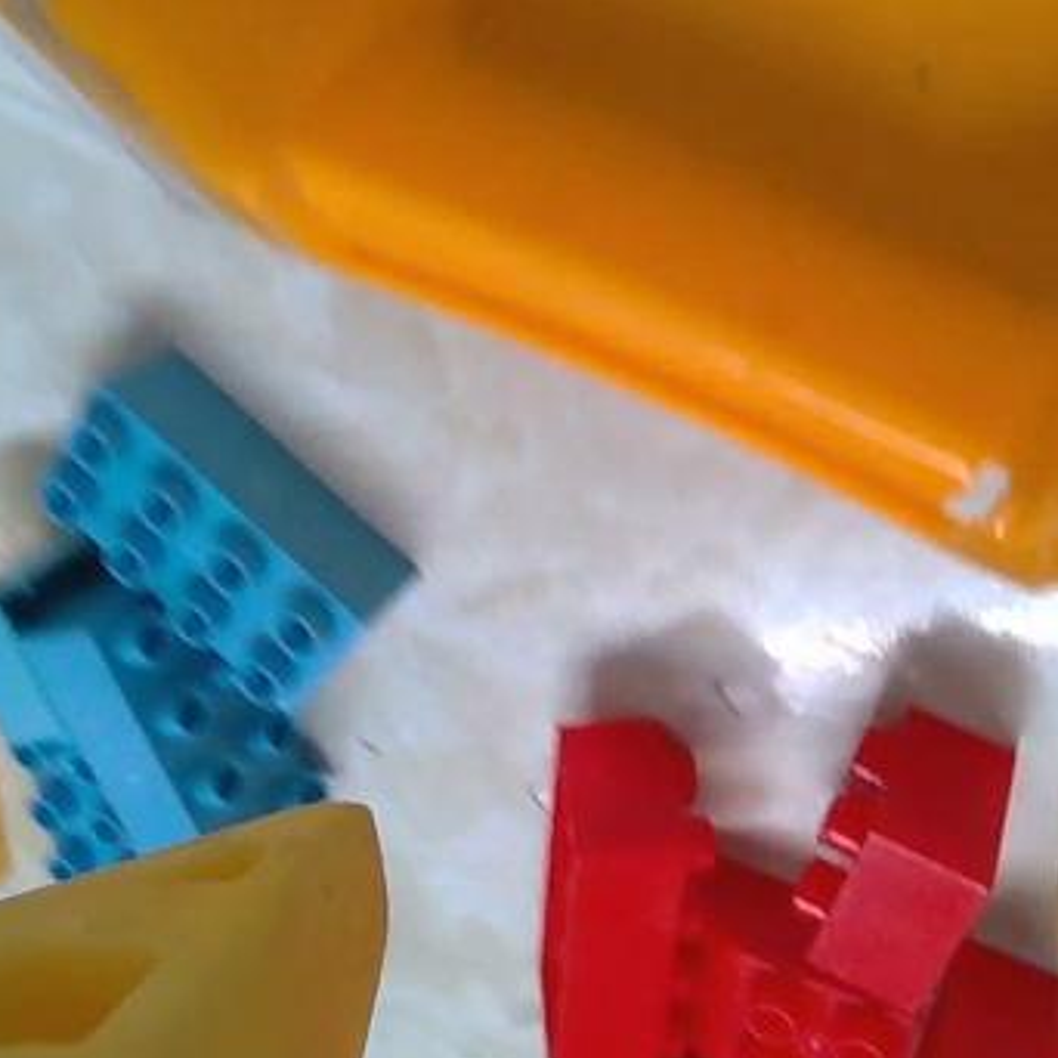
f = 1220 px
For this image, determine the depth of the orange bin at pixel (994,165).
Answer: 164 millimeters
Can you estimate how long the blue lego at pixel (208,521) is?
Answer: 61 millimeters
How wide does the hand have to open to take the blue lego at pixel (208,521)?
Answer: 36 millimeters
